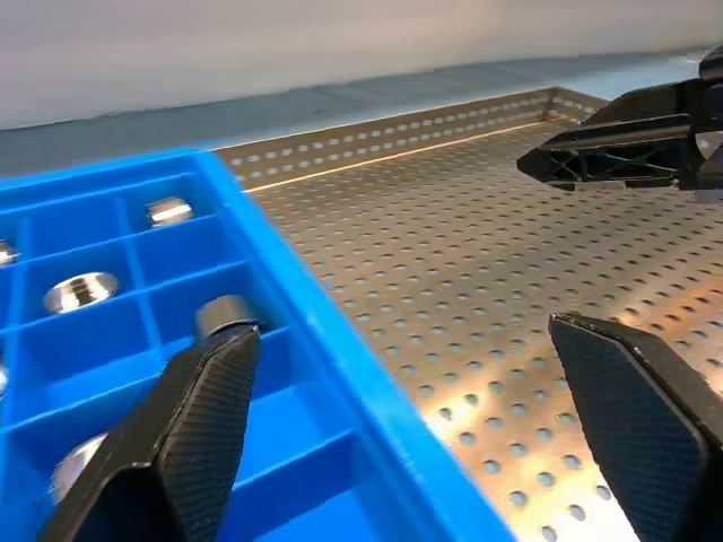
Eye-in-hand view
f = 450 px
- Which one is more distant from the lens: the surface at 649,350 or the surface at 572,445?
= surface at 572,445
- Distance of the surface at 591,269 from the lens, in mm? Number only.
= 287
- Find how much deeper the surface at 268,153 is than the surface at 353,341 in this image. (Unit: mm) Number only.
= 218
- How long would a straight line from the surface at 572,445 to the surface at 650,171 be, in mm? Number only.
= 125
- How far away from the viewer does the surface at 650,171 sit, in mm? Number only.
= 195
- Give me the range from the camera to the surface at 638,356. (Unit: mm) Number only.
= 74
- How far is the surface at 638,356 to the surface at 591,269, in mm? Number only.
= 236
